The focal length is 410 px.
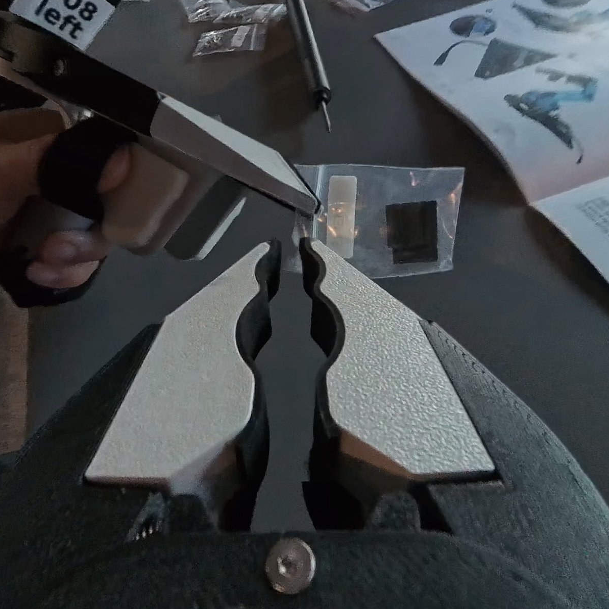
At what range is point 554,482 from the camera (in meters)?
0.066

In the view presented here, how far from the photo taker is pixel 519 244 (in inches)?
8.33

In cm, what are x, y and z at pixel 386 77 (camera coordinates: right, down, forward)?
(6.1, -17.1, 29.6)

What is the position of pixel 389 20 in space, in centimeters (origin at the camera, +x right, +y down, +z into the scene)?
(7.2, -24.4, 33.6)

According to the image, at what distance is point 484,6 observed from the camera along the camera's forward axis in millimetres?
329

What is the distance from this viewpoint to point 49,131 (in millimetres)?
162

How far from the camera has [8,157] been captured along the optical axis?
0.149 meters

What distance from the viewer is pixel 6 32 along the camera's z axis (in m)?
0.137

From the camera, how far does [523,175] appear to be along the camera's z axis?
0.740 feet

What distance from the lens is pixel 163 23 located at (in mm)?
379

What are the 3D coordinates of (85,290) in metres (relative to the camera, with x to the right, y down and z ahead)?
(-0.112, -0.009, 0.208)

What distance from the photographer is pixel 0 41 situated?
13.9 cm
